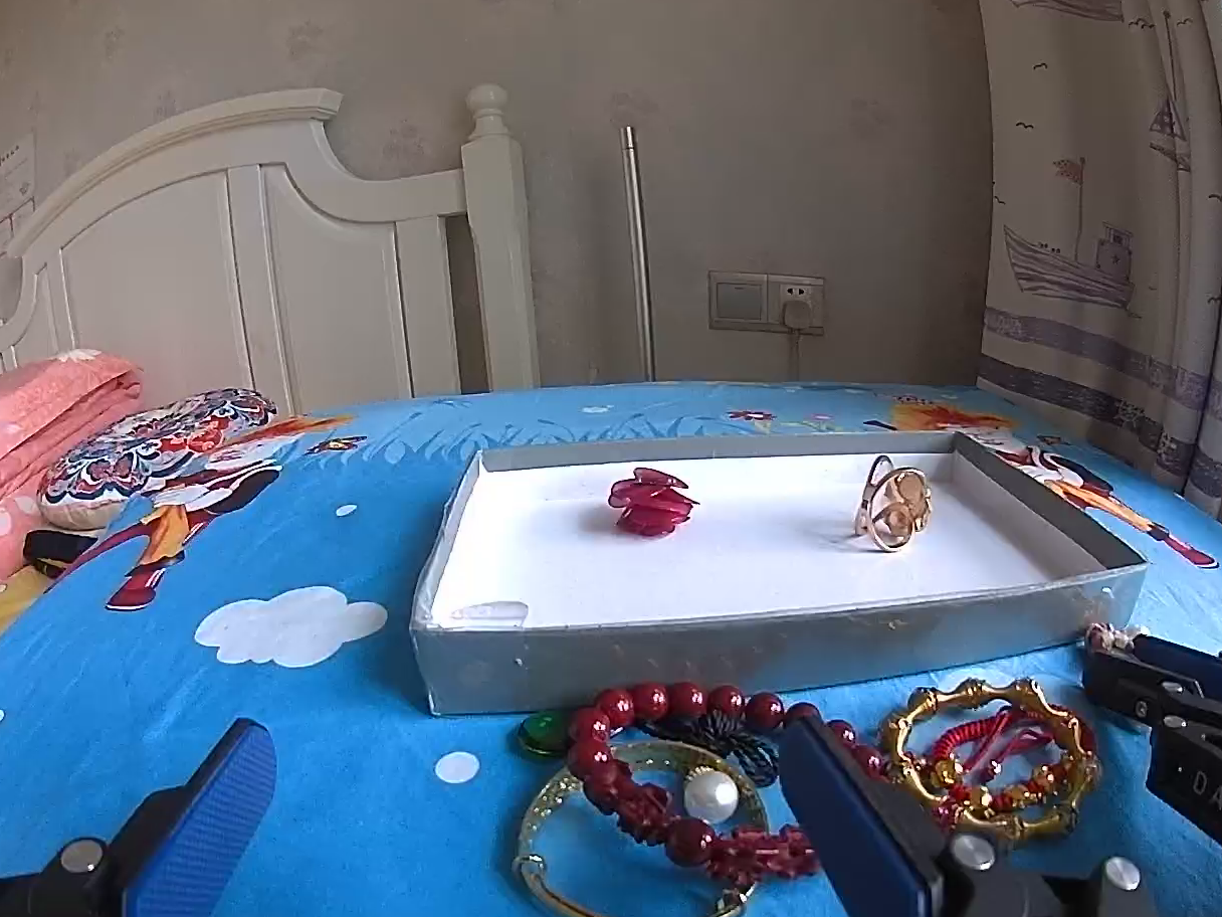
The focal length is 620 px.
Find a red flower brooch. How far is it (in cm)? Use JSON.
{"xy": [655, 505], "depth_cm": 27.0}
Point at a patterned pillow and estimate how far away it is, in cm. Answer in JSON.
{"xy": [108, 469], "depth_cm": 62.6}
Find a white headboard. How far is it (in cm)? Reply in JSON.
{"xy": [214, 250], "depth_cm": 91.5}
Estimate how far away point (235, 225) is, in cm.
88.6
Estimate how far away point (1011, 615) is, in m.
0.16
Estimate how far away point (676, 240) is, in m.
0.80
